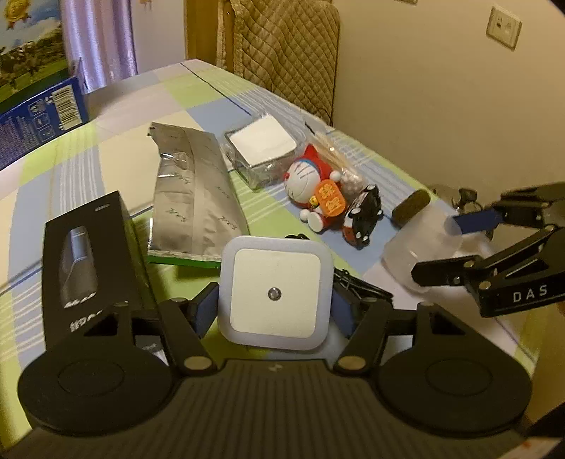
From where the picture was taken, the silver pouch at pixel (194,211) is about 186 millimeters away.
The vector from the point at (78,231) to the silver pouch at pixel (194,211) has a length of 95 millimeters.
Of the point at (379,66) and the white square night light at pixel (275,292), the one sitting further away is the point at (379,66).
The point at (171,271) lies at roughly 193 millimeters from the camera.
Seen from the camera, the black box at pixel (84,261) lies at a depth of 142 millimeters.
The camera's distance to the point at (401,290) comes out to 193 millimeters.
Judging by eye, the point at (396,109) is 704 millimeters from the camera.
